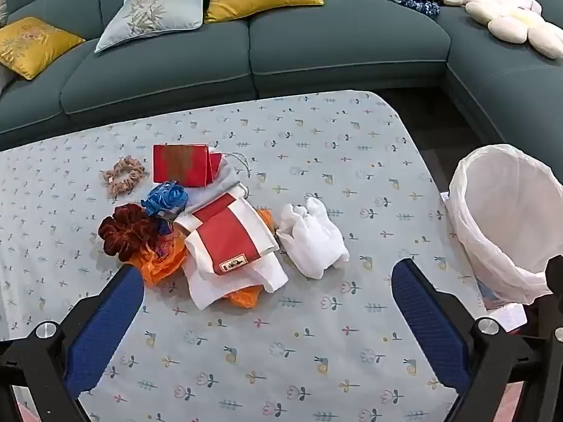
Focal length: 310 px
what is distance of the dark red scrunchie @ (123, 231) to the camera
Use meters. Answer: ~0.380 m
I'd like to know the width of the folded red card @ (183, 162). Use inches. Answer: ~2.2 in
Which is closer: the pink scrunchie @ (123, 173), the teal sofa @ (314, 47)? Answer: the pink scrunchie
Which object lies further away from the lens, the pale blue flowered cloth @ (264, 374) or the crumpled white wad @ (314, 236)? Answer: the crumpled white wad
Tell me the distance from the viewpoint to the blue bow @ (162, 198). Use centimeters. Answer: ~37.8 cm
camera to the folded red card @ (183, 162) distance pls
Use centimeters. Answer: ~39.3 cm
